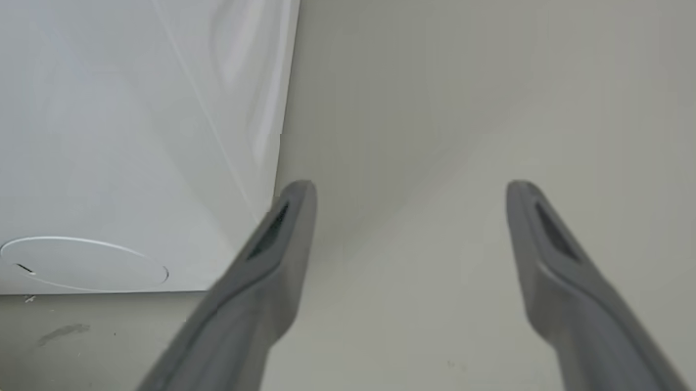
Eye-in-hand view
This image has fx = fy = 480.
How far does the surface at [224, 56] lie from the point of view of this shot (centimeters)? Roughly is fine. Write numbers in words.
Thirty-six centimetres.
Tell me whether the surface at [205, 151] is closer to the camera than the surface at [548, 162]. (Y/N)
Y.
Would you say the surface at [584, 370] lies more than 4.3 centimetres from where the camera is? (Y/N)
Y.
What's the camera depth reading for the surface at [78, 36] (centimeters)? Roughly is fine. Write numbers in words.
Twenty centimetres.
